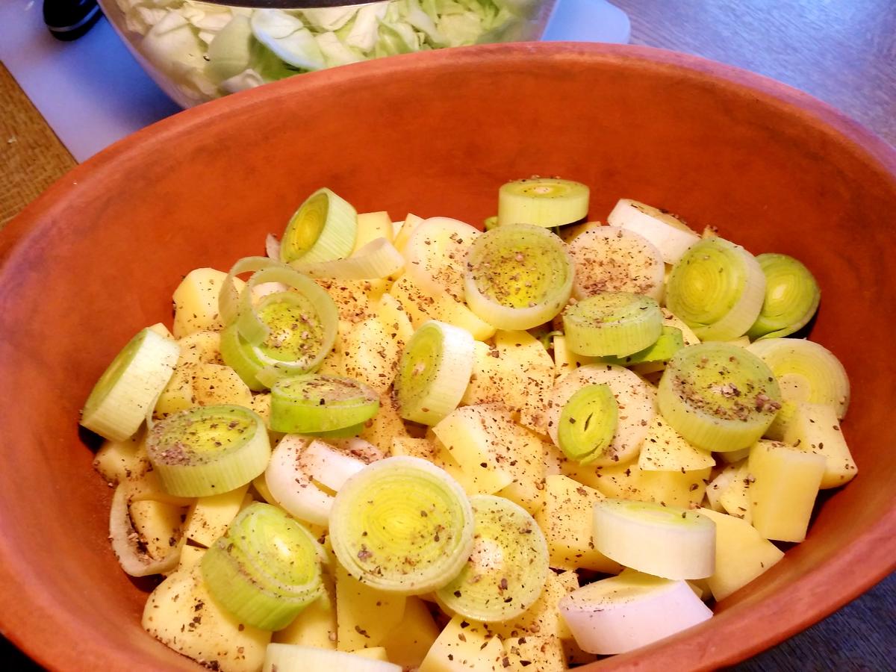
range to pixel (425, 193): 38.9 cm.
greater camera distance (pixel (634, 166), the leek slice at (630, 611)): Pixel (634, 166).
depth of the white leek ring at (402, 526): 28.5 cm.
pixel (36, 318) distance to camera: 31.5 cm.
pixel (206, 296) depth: 35.2 cm.
